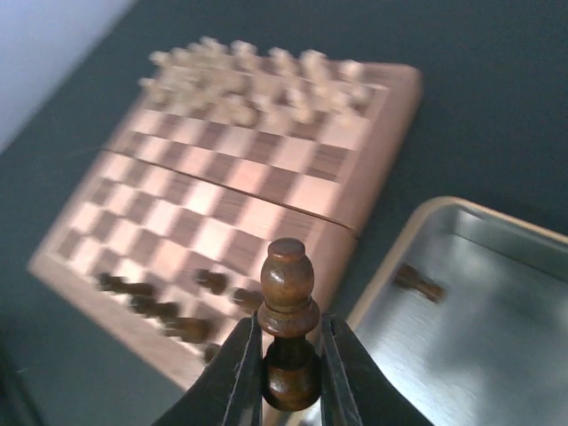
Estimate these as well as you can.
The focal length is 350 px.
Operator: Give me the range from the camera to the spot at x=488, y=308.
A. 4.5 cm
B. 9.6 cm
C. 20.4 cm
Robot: C.
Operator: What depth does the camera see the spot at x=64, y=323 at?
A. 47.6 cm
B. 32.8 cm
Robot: B.
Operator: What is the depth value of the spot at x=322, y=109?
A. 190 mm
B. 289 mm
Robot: B.
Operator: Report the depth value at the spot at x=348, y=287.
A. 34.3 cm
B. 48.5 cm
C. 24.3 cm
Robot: C.
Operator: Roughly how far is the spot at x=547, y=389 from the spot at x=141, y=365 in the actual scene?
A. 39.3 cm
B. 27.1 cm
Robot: B.
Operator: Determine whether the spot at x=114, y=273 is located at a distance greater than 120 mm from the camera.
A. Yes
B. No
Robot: A.
